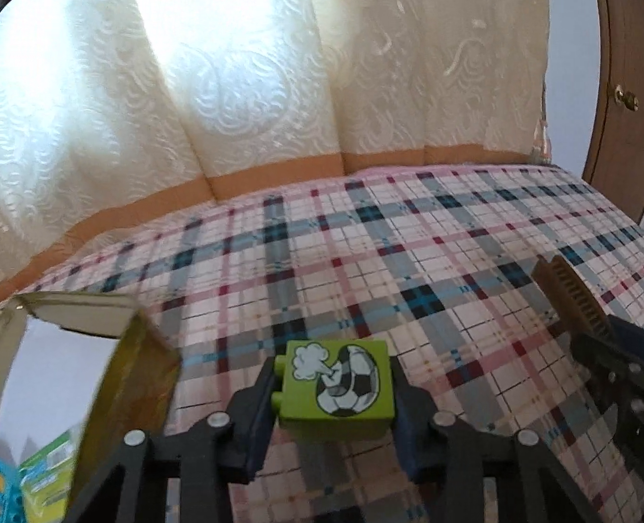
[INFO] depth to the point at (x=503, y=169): 13 in
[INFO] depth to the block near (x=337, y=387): 4 in
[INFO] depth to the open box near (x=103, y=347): 6 in
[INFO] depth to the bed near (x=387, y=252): 8 in
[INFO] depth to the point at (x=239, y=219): 11 in
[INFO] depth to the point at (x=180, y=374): 6 in
